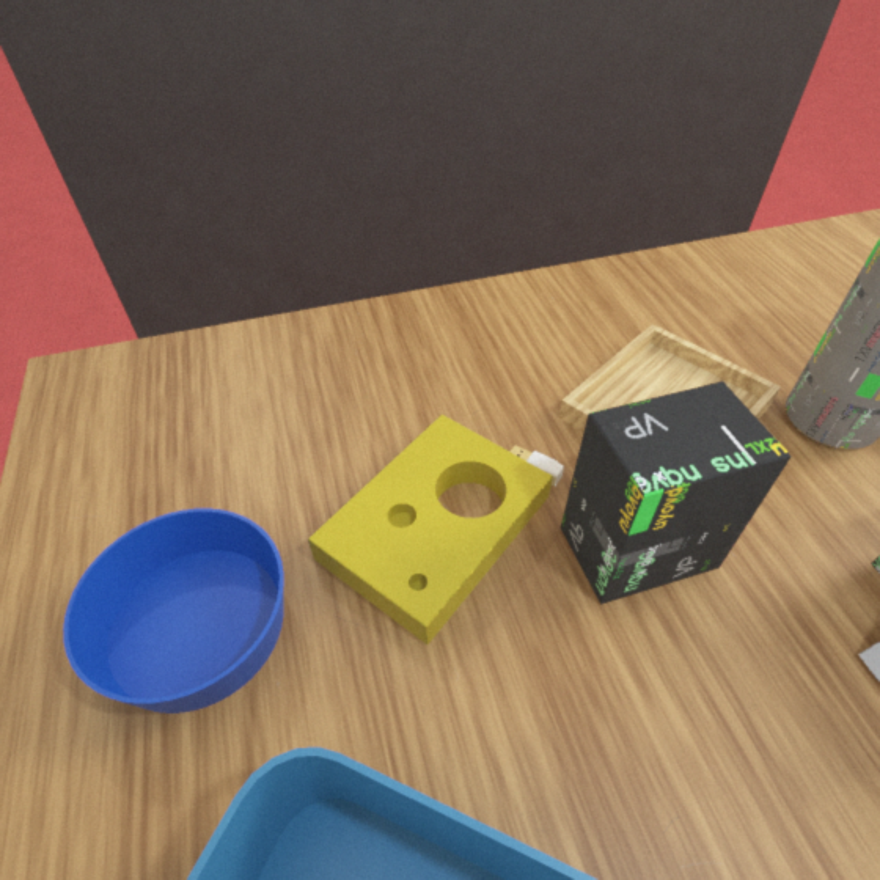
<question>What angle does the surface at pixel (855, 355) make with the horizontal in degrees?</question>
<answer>90</answer>
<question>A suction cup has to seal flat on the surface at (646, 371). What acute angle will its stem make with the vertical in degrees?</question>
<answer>0</answer>
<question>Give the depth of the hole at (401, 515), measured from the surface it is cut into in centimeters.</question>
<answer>0.8</answer>
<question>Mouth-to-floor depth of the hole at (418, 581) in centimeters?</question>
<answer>0.7</answer>
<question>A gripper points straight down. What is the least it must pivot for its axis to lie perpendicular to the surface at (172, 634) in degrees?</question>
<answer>0</answer>
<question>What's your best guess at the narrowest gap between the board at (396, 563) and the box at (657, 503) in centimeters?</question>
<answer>1.6</answer>
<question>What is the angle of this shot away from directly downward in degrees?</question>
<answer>42</answer>
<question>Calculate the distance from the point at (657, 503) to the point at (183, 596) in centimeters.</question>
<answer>22.5</answer>
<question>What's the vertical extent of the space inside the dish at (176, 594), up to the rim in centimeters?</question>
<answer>2.7</answer>
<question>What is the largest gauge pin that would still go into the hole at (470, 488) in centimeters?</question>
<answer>3.7</answer>
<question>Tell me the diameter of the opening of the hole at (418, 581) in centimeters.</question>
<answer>0.9</answer>
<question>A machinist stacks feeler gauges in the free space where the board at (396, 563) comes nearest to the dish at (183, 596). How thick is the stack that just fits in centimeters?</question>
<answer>1.7</answer>
